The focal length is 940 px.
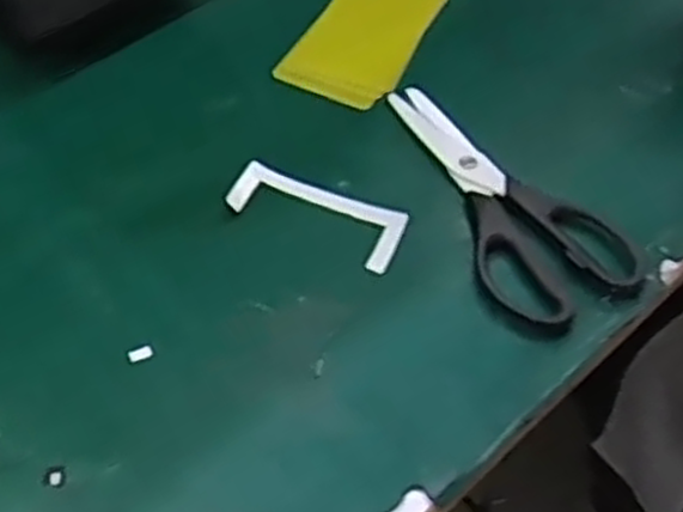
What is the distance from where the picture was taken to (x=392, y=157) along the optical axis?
1.809ft

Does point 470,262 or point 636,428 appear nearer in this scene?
point 470,262

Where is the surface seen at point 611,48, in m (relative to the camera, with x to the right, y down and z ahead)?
(0.188, -0.144, 0.652)

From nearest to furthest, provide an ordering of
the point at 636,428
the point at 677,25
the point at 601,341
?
the point at 601,341
the point at 677,25
the point at 636,428

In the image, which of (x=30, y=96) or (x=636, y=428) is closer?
(x=30, y=96)

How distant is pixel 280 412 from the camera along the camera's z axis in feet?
1.48

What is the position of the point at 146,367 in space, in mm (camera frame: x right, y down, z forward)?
(-95, 54, 459)

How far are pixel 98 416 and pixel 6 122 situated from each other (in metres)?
0.20

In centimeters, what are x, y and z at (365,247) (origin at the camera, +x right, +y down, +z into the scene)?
(1.3, -0.5, 51.2)

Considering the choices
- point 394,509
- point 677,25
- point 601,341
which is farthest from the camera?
point 677,25

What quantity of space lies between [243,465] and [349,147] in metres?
0.20

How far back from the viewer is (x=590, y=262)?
19.79 inches

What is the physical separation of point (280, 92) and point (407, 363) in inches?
8.00

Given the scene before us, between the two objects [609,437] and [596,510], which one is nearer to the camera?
[609,437]

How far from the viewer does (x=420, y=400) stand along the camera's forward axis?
461 millimetres

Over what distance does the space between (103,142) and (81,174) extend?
1.07 inches

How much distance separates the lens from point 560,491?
105.4cm

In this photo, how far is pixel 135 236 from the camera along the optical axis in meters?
0.50

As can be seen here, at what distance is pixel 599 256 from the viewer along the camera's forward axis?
50.4 centimetres

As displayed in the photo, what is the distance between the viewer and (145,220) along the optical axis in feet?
1.66

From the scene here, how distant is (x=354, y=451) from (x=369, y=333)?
0.07 m

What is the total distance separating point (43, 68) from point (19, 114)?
0.132 feet

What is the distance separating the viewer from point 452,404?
460 mm
